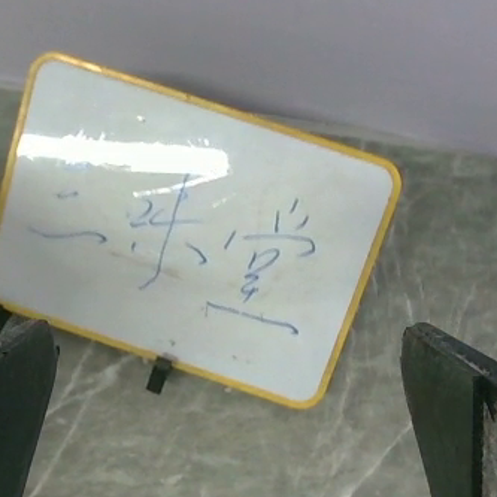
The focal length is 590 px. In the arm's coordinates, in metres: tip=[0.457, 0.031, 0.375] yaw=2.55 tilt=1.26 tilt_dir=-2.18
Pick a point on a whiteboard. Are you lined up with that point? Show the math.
Whiteboard: pixel (194, 232)
Spot straight below the gripper: (230, 442)
Error right in the picture ≈ -0.031 m
Error up in the picture ≈ 0.153 m
Picture right, in the arm's axes = (cos(yaw), sin(yaw)) = (cos(2.55), sin(2.55)) = (-0.830, 0.558)
Picture up, in the arm's axes = (-sin(yaw), cos(yaw)) = (-0.558, -0.830)
Move = error right × picture right + error up × picture up = -0.031 × (-0.830, 0.558) + 0.153 × (-0.558, -0.830) = (-0.060, -0.144) m
New position = tip + move = (0.457, 0.031) + (-0.060, -0.144) = (0.397, -0.113) m
Distance to move = √((-0.060)² + (-0.144)²) = 0.156 m
Lined up (within 0.02 m)? 0.156 ≥ 0.02, so no
